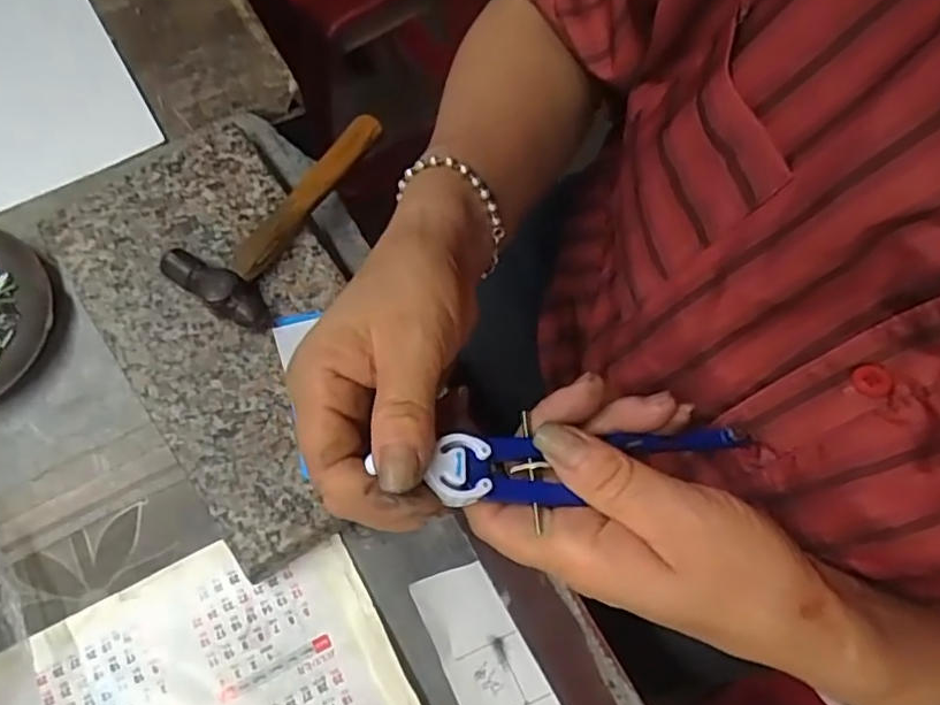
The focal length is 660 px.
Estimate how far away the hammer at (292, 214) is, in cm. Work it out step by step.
Edge pixels: (165, 277), (381, 125)
Real size across the view ≈ 15.2 cm
Size in the image = √((381 − 165)² + (277 − 125)²) = 264 px
Depth = focal length × real size ÷ size in the image = 660 × 15.2 ÷ 264 = 38.0 cm
